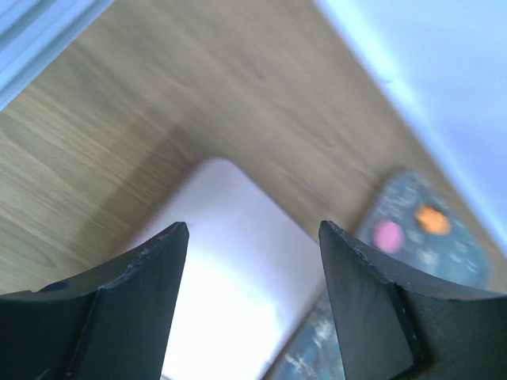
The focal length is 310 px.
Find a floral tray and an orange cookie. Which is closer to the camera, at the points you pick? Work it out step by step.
Floral tray: at (464, 257), depth ~ 54.4 cm
Orange cookie: at (431, 219), depth ~ 48.4 cm
Compare the depths: 48.4 < 54.4
Answer: orange cookie
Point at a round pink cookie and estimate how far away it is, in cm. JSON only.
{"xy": [386, 235], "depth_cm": 45.2}
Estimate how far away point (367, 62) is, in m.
0.426
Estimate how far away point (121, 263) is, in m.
0.094
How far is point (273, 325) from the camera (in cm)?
31.7
